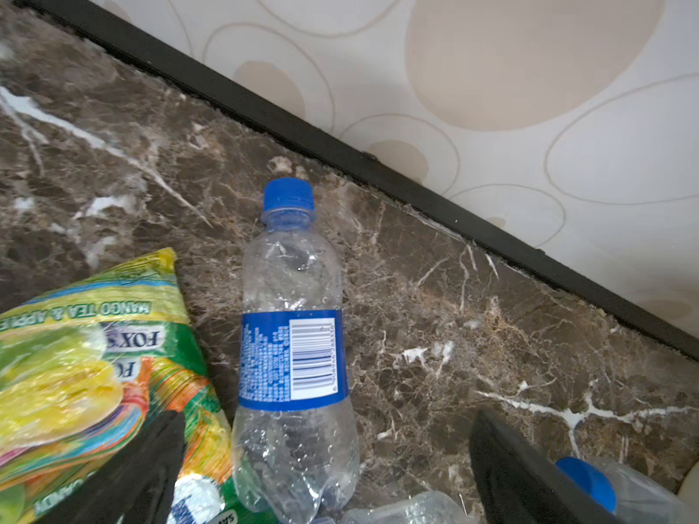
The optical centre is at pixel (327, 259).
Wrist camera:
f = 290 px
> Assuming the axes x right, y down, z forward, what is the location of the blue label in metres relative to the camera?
(-0.015, 0.050, 0.135)
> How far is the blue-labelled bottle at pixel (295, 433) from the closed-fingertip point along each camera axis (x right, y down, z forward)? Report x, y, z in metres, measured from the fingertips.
(-0.013, 0.023, 0.040)
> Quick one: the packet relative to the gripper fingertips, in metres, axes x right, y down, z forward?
(-0.127, 0.004, 0.034)
